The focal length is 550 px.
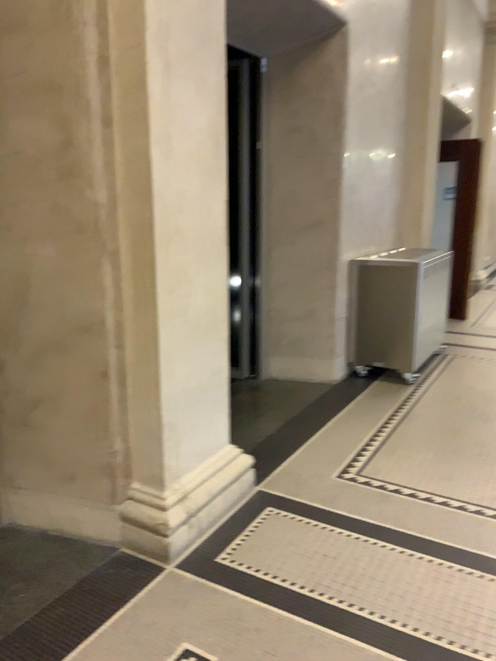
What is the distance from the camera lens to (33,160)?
2.15m

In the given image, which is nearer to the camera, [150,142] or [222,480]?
[150,142]

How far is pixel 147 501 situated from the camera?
2.37 m

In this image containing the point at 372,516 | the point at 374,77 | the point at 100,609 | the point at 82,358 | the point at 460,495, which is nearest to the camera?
the point at 100,609

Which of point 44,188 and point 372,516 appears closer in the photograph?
point 44,188

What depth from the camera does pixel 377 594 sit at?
83.0 inches

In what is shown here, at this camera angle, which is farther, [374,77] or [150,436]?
[374,77]

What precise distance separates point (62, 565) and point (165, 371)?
909mm

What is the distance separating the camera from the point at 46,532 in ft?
8.30

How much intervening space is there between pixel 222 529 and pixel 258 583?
42 cm

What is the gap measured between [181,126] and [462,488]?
2.28 m

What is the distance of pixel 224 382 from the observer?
2.80 meters

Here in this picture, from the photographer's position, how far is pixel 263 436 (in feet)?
11.7

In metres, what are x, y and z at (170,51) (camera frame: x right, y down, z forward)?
(-0.30, -1.06, 2.15)

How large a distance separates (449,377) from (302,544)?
2793 mm

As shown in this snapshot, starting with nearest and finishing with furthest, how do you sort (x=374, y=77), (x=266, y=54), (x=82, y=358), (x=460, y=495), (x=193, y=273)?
(x=82, y=358)
(x=193, y=273)
(x=460, y=495)
(x=266, y=54)
(x=374, y=77)

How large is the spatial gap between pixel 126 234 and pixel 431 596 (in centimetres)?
182

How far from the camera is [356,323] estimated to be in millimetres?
4668

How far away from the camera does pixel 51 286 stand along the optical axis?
2248 millimetres

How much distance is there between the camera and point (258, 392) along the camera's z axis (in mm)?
4398

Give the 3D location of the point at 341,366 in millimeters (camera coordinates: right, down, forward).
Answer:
(802, 371, 4711)

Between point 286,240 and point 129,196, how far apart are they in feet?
7.97

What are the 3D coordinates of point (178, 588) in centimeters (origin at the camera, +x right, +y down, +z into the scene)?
(-27, 103, 214)
